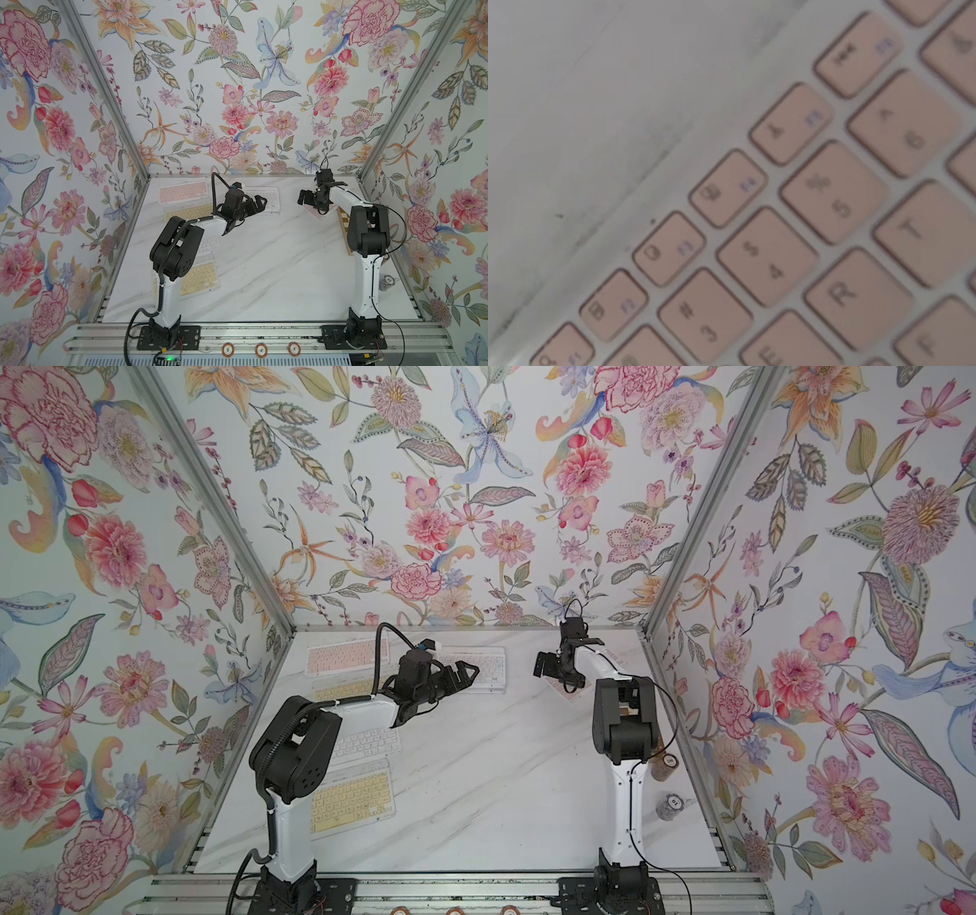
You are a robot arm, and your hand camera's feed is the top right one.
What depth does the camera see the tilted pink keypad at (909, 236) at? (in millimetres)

109 millimetres.

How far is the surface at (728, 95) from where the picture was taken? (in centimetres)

10.8 centimetres.

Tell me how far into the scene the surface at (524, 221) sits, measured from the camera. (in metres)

0.102 metres.

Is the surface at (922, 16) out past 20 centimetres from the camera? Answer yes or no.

No.

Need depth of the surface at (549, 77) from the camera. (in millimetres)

103 millimetres.

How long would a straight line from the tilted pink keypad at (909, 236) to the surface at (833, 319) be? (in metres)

0.020 metres.

